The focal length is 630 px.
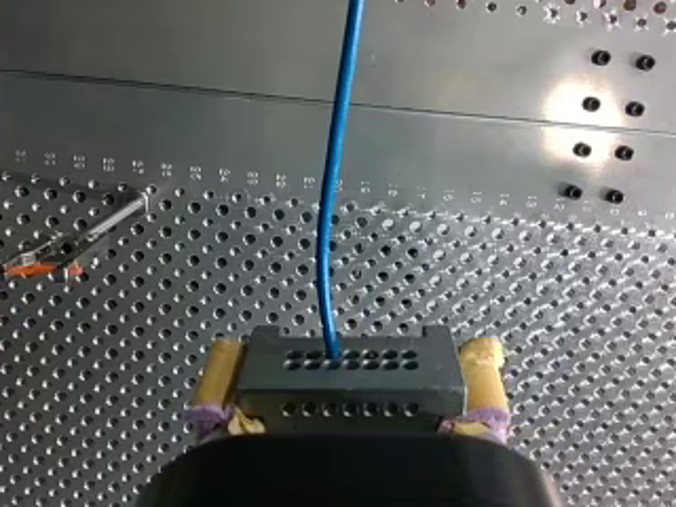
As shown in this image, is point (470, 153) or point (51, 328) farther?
point (51, 328)

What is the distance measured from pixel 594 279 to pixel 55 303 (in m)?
0.40

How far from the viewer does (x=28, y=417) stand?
50.2 cm

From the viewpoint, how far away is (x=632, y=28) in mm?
421

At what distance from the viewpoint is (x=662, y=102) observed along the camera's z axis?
43.5 centimetres

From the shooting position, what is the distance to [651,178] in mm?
449

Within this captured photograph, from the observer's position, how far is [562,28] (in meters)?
0.42

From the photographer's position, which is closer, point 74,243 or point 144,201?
point 74,243

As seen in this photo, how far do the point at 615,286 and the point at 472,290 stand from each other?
0.11 m

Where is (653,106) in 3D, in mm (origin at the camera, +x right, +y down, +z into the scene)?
(215, -100, 435)

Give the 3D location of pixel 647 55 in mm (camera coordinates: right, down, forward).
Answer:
(205, -130, 424)

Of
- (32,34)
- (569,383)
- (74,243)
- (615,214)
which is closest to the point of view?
(74,243)

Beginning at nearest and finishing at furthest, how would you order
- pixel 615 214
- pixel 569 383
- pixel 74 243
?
pixel 74 243 → pixel 615 214 → pixel 569 383

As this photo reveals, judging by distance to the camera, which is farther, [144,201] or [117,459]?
[117,459]

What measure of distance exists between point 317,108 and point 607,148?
202mm

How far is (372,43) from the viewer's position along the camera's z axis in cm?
42.4

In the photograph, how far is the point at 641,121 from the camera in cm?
43.8

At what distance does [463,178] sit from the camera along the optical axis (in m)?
0.45

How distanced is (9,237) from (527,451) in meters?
0.43

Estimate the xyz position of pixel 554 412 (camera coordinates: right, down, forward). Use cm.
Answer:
(17.2, 12.7, 50.3)

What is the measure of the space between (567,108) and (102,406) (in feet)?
1.35

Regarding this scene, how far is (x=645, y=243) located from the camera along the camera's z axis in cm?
46.3

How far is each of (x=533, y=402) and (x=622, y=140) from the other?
20.9 cm
